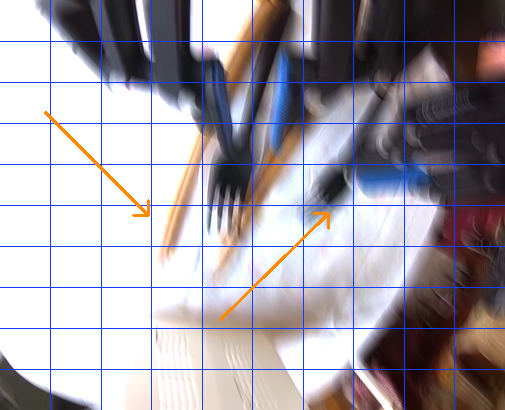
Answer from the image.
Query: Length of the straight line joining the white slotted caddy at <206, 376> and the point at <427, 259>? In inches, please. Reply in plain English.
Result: roughly 93.2 inches
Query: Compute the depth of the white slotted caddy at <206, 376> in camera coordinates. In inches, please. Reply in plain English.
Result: Estimated at 4.7 inches.
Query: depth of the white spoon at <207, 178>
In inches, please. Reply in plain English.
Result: Maybe 5.3 inches.
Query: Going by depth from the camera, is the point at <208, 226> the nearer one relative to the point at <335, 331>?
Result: Yes
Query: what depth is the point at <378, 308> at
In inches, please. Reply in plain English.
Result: I'd say 10.6 inches.
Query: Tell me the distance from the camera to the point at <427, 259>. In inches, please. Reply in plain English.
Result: Close to 66.9 inches.
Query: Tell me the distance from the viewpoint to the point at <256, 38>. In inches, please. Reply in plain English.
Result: Its depth is about 4.6 inches.
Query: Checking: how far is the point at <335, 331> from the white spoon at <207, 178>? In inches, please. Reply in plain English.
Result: The distance is about 9.9 inches.
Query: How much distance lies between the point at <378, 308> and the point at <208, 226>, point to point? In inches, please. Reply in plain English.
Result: Best guess: 10.8 inches.
